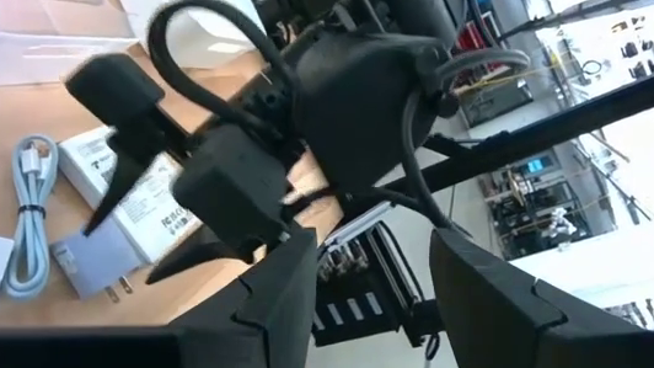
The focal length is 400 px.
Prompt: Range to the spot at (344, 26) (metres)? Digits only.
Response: 0.23

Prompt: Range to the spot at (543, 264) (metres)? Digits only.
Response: 3.22

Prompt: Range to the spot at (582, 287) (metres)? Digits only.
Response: 3.07

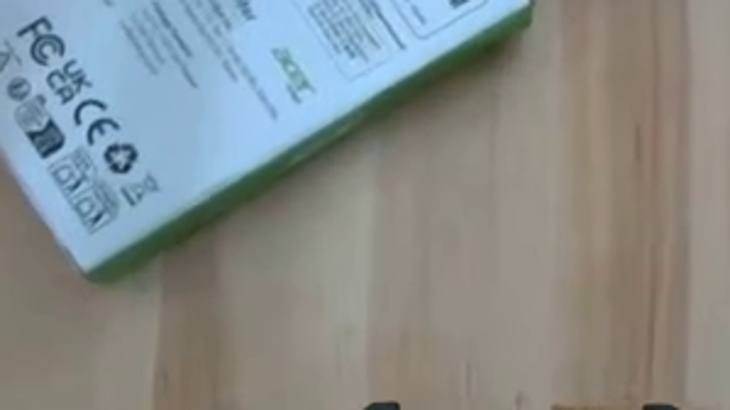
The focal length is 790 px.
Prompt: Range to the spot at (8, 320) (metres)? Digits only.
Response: 0.19

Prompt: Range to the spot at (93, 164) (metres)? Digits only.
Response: 0.19

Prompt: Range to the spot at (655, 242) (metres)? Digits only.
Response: 0.20

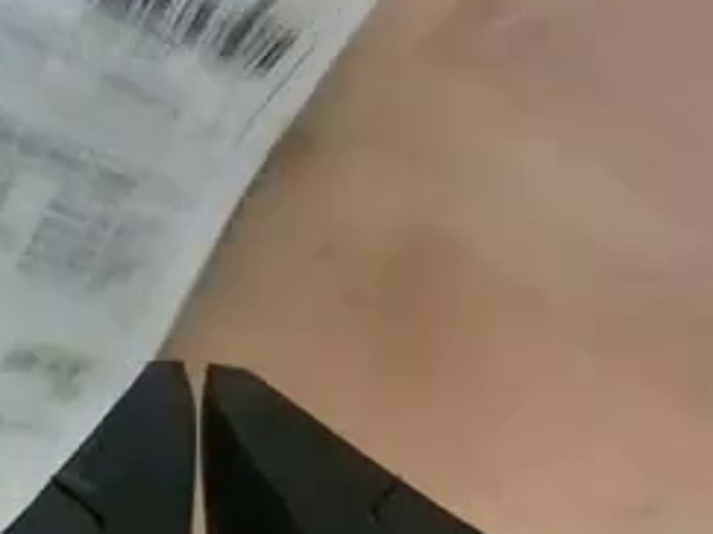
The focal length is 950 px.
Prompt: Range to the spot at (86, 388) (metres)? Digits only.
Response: 0.12

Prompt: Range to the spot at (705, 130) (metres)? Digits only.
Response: 0.12

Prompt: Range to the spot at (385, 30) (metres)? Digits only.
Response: 0.12

